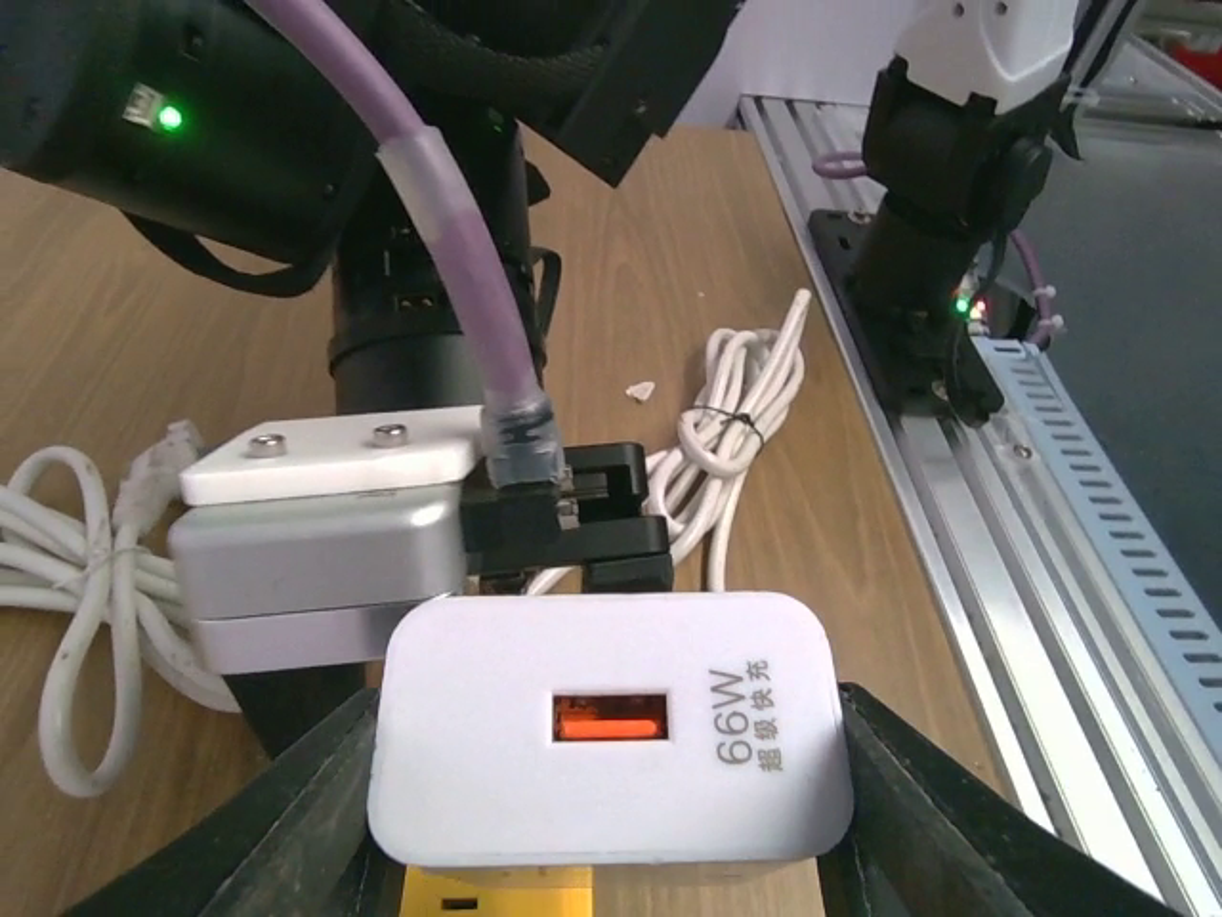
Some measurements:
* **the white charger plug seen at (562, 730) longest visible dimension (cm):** 5
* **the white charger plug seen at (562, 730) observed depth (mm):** 82
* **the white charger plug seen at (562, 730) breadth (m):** 0.03
